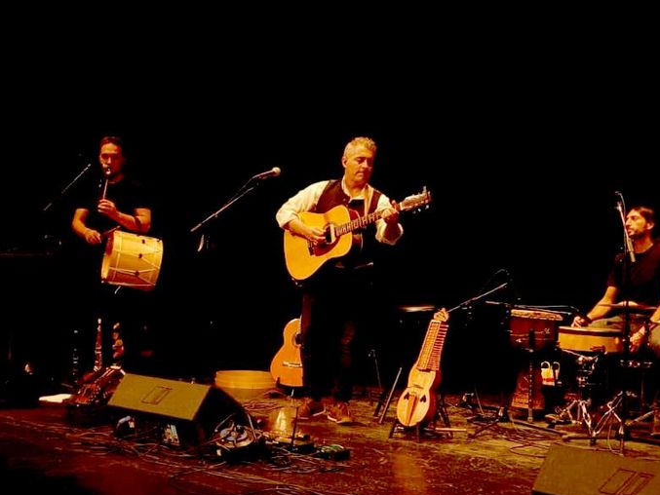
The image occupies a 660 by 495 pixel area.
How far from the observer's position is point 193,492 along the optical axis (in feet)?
11.6

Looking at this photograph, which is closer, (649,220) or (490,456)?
(490,456)

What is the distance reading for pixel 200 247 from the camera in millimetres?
6979

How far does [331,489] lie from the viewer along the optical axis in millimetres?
3675

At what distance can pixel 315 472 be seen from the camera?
4021mm

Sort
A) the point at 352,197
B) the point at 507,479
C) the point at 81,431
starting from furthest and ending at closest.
the point at 352,197
the point at 81,431
the point at 507,479

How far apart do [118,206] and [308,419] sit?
215cm

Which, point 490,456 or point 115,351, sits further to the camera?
point 115,351

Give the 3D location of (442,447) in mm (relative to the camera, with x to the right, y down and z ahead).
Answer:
(687, 1228, 4896)

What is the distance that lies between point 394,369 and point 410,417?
300 cm

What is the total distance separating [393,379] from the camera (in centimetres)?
817

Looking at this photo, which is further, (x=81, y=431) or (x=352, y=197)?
(x=352, y=197)

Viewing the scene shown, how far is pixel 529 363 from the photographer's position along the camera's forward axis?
21.3 feet

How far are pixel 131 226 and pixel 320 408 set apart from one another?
6.46 feet

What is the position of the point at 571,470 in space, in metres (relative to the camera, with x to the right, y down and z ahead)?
(0.83, 0.76, 2.73)

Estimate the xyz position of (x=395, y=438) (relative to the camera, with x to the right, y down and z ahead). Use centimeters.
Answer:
(42, 122, 510)

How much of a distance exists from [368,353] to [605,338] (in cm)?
298

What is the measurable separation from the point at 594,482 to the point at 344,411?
3.12 meters

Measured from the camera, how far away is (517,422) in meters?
6.11

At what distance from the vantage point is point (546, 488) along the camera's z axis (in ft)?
8.94

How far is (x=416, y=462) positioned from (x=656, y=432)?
2.39 metres

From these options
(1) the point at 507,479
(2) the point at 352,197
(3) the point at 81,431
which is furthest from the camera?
(2) the point at 352,197

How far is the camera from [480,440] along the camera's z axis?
5223 mm
